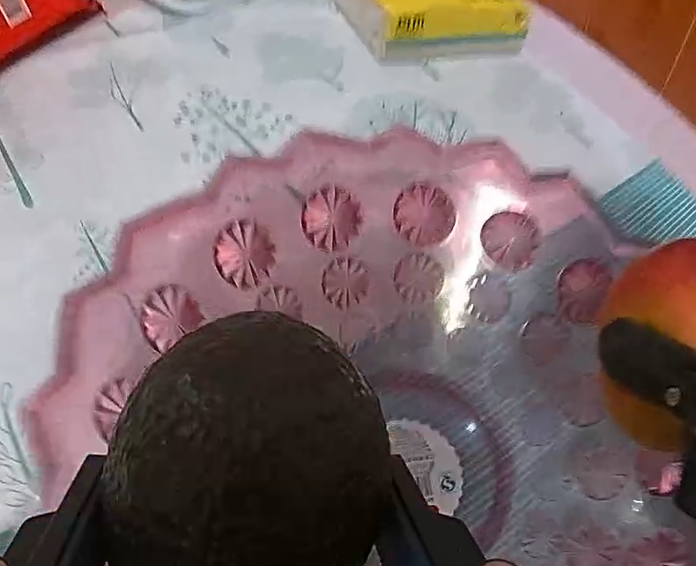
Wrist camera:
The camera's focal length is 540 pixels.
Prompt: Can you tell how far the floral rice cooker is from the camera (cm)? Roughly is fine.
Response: not visible

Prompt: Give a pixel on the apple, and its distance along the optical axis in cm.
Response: <689, 316>, 14 cm

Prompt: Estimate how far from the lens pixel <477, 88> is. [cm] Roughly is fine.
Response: 39 cm

